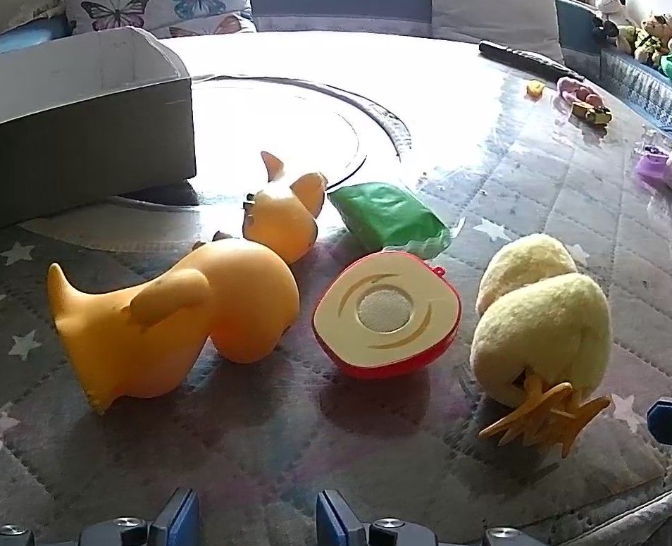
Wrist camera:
[request] Would you say the point at (196, 179) sits under 20 in away from the camera?
[reply] yes
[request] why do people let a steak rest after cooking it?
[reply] resting helps the meat hold on to its juices when you cut it.
[request] Looking at this photo, what's the depth of the point at (577, 413)?
[reply] It's roughly 6.8 in from the lens.
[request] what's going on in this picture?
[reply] a few toys, including orange rubbery ones, a fuzzy pale yellow one and a red-rimmed fruit half, are lying on a quilted, star-patterned surface with a green packet and a box nearby, and gripper parts show at the bottom edge.
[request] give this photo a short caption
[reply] toys scattered on a starry quilted cover
[request] depth of the point at (651, 534)
[reply] Looks like 7.0 in.
[request] Depth to the green packet at pixel (389, 217), please.
[reply] About 10.4 in.
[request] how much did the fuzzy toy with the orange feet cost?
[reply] i can't tell its price from a photo.
